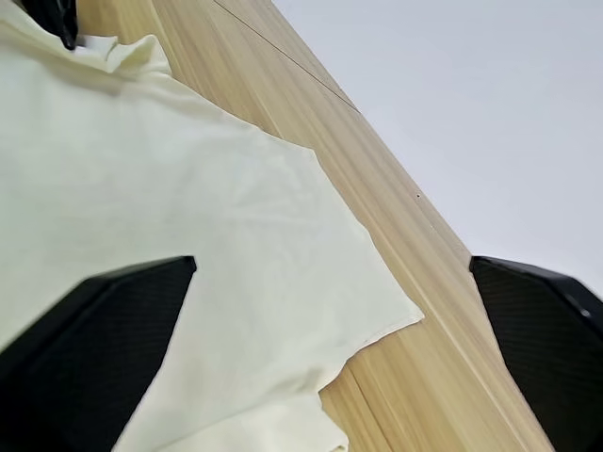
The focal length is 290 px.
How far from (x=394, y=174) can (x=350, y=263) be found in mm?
345

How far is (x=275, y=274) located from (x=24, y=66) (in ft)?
0.788

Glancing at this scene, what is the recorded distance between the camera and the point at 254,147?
0.339m

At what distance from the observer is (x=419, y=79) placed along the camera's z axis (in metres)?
0.636

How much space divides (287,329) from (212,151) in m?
0.191

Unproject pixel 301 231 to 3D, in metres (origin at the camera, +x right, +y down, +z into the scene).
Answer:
(-0.007, -0.012, 0.308)

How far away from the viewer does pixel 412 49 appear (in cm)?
64.0

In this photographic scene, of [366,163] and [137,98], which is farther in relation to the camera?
[366,163]

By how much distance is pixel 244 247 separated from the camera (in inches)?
9.66

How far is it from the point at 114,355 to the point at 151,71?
30.7 cm

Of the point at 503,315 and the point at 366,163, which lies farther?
the point at 366,163

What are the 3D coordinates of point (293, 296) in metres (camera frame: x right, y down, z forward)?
(-0.012, 0.046, 0.246)

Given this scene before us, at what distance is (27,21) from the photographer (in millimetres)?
195

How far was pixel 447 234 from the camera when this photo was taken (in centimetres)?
58.1

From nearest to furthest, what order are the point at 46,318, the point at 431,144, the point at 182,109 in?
1. the point at 46,318
2. the point at 182,109
3. the point at 431,144

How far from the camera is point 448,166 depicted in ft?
2.019

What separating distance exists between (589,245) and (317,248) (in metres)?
0.516

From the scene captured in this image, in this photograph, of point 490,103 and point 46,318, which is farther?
point 490,103

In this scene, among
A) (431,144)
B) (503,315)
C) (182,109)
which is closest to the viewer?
(503,315)

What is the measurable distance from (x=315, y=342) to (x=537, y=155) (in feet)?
1.866

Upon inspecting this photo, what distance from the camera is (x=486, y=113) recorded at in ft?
1.870

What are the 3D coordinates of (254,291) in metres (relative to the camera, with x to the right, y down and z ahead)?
(-0.042, 0.039, 0.226)

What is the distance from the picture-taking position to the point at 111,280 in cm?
6.3
